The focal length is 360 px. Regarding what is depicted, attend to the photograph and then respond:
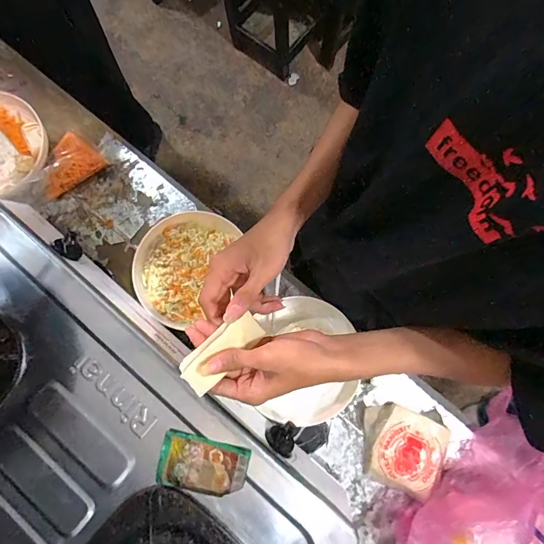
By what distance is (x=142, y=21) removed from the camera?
4.840 feet

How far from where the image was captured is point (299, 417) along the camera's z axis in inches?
21.32

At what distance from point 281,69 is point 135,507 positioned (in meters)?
1.518

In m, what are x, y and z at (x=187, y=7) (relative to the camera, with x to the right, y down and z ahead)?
(-0.346, -1.083, 1.496)

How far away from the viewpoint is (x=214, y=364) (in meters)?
0.352

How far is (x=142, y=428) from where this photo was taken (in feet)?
1.506

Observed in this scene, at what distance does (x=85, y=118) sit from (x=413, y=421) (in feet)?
2.464

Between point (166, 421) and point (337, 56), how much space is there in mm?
1502

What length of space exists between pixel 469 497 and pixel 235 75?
1548mm

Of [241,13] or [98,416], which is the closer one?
[98,416]

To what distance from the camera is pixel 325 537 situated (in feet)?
1.443

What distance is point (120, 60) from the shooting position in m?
1.460

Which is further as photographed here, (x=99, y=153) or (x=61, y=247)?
(x=99, y=153)

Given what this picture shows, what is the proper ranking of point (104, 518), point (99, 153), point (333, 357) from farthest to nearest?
1. point (99, 153)
2. point (104, 518)
3. point (333, 357)

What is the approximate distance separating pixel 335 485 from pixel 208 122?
1.345 m

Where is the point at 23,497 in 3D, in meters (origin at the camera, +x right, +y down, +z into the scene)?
(-0.297, 0.269, 0.436)

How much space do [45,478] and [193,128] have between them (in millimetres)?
1313

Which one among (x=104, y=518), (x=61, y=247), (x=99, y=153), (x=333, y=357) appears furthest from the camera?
(x=99, y=153)

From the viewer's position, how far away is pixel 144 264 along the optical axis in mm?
593

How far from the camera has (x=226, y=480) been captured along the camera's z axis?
44.5 centimetres

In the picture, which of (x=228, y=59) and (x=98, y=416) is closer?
(x=98, y=416)

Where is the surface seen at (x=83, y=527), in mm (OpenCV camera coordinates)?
(-226, 306, 437)

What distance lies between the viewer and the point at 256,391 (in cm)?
35.2
